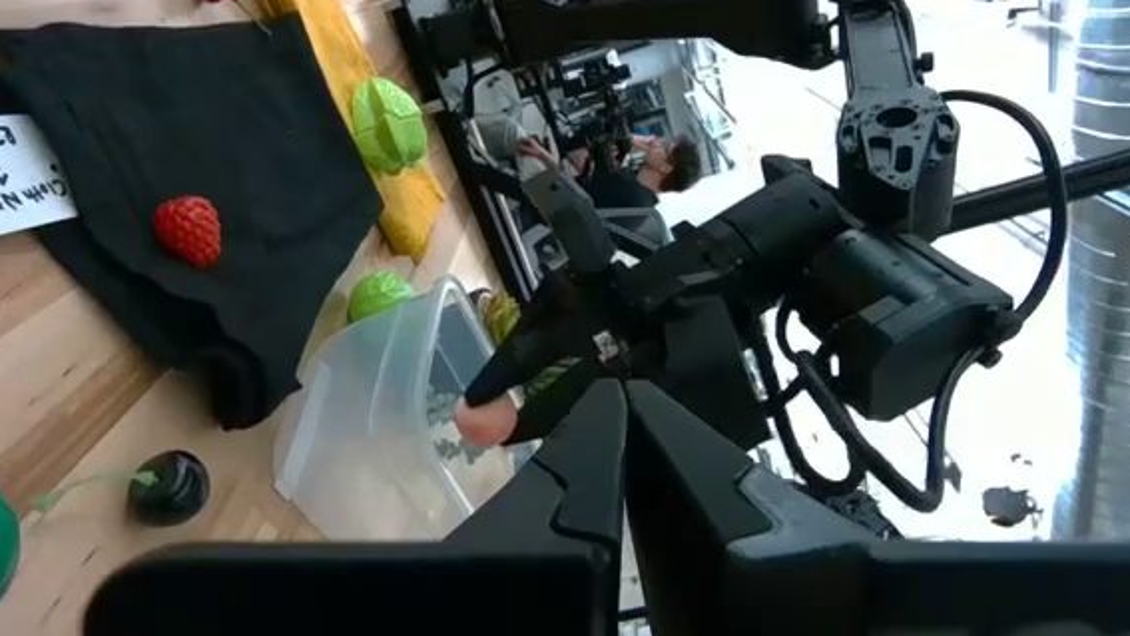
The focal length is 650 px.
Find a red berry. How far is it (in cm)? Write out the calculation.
Location: (186, 218)
Edge pixels: (187, 196), (187, 262)
Apparent size = 262 - 196 = 66 px
True size ≈ 2.7 cm
Depth = focal length × true size / apparent size = 650 × 2.7 / 66 = 26.6 cm
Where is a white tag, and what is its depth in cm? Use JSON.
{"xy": [0, 186], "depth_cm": 20.0}
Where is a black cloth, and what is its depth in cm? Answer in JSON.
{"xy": [178, 112], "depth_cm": 28.6}
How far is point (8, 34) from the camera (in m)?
0.22
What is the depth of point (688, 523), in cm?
6.8
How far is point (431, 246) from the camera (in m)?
0.59
